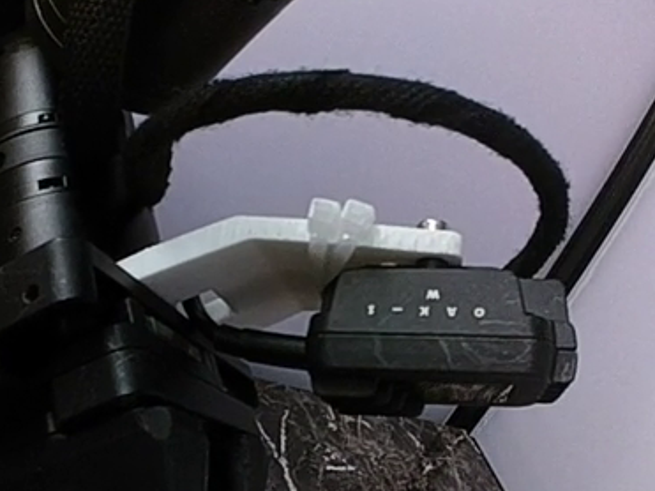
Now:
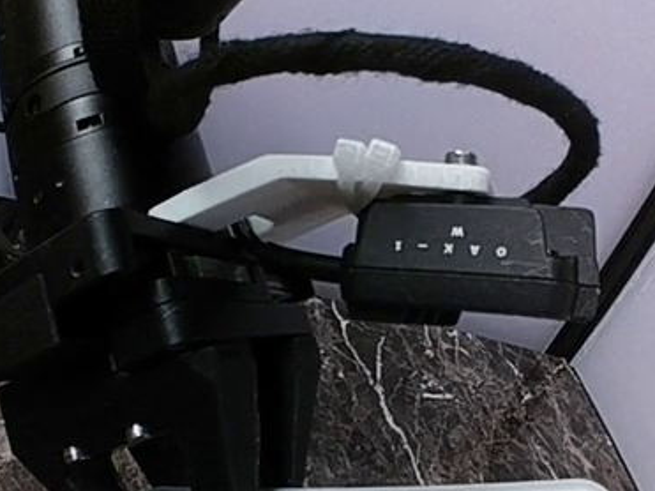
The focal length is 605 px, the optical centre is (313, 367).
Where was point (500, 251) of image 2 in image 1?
moved
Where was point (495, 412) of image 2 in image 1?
[397, 483]
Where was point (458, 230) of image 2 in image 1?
moved
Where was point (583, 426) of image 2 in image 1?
out of view
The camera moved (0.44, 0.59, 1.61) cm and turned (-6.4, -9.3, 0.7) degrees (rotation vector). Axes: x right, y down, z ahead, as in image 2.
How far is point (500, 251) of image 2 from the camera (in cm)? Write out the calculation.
Same point in image 1: it moved, so can't triangulate
Estimated depth ≈ 11.1 cm
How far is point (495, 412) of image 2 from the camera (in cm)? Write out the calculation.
Same point in image 1: (397, 483)
Lens distortion: small
Corrected for the turn = (397, 483) rotated by (6.4, 9.3, -0.7) degrees = (499, 415)
Disparity in x = 499 − 495 = 4 px, too small to triangulate
Estimated depth ≈ 62.9 cm
